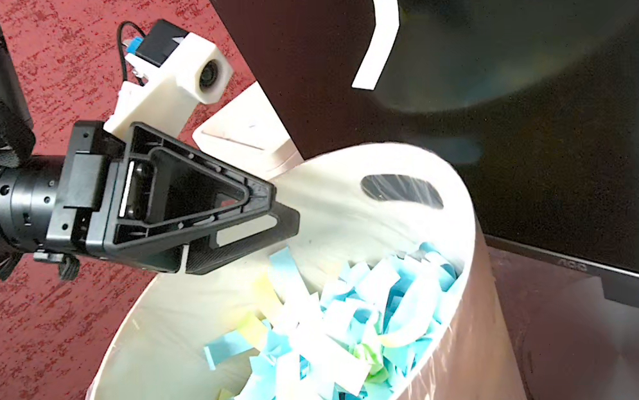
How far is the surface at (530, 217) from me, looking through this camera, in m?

I'd estimate 0.312 m.

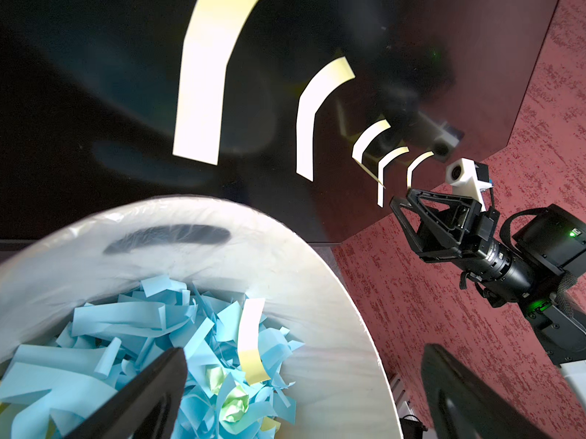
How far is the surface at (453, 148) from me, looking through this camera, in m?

I'd estimate 0.316 m.

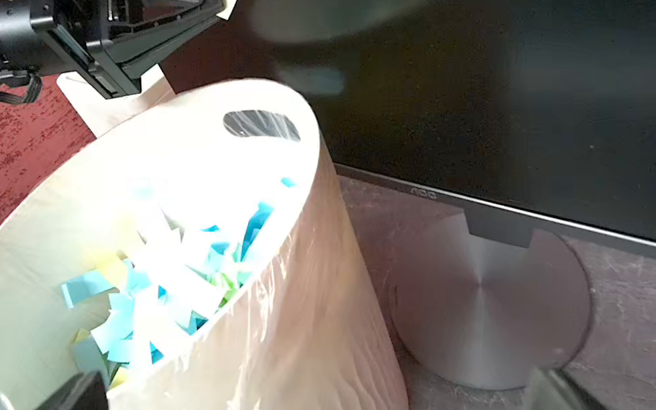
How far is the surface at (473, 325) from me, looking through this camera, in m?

I'd estimate 0.471 m.

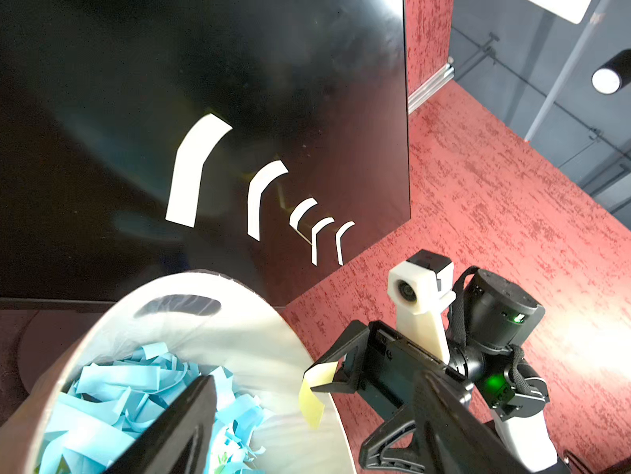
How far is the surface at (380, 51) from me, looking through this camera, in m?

I'd estimate 0.193 m.

